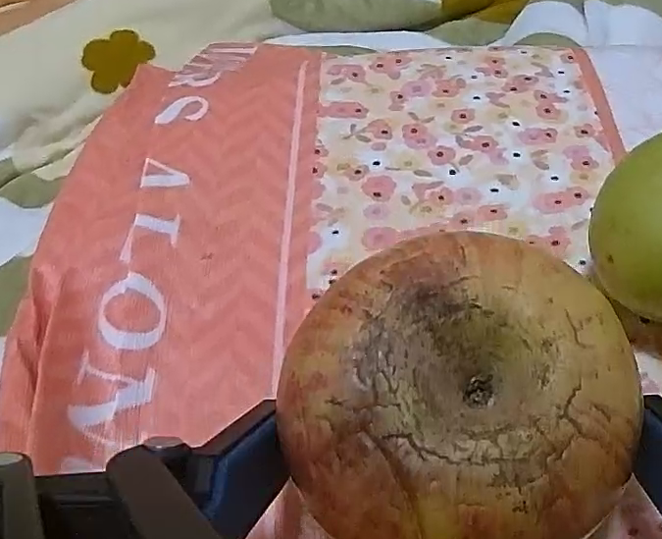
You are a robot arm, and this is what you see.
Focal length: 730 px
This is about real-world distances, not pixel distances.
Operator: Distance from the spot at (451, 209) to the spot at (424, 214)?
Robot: About 0.009 metres
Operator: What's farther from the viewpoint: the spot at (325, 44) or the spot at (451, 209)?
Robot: The spot at (325, 44)
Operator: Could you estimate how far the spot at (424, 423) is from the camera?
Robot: About 0.117 metres
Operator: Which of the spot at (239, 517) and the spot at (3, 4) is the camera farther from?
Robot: The spot at (3, 4)
